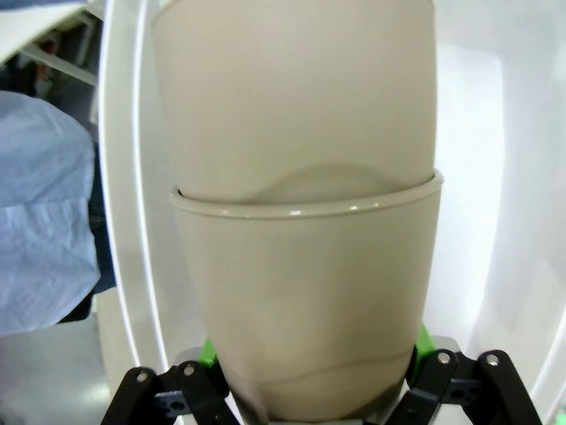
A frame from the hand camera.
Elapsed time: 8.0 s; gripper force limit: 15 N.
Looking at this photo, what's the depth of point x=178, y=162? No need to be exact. 7cm
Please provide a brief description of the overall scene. Two tan cups, one nested in the other, are positioned between the black and green fingers of a gripper. A large white container with smooth sides is visible behind them. At the left edge, light blue fabric and part of a floor can be seen.
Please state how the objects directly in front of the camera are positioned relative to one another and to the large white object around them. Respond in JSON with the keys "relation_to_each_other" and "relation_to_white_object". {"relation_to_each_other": "one is nested inside the other", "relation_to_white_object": "both are in or above the white container"}
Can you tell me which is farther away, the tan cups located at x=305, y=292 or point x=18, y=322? Point x=18, y=322
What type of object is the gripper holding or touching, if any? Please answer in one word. Cup
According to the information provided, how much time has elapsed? 8.0 seconds
